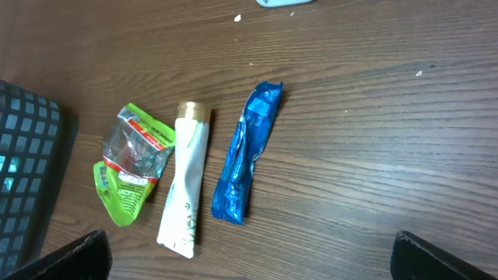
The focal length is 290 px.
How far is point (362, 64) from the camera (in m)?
0.35
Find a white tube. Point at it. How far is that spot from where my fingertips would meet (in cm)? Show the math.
Where the fingertips would meet: at (248, 246), depth ~ 9.5 cm
White tube: at (176, 232), depth ~ 39.9 cm
Forward = object depth - fingertip depth = 39.9 - 9.5 = 30.4 cm
Right of the fingertips ~ -9.9 cm
Down from the fingertips ~ 9.2 cm
Total distance = sqrt(forward**2 + right**2 + down**2) = sqrt(30.4**2 + (-9.9)**2 + 9.2**2) = 33.3 cm
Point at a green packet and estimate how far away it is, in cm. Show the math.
Position in the image: (139, 140)
Opposite edges: (104, 205), (154, 119)
Apparent size = sqrt((154 - 104)**2 + (205 - 119)**2) = 99 px
True size ~ 15.5 cm
Depth = focal length * true size / apparent size = 290 * 15.5 / 99 = 45.4 cm
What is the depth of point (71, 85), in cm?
63.5
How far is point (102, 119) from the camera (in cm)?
56.2
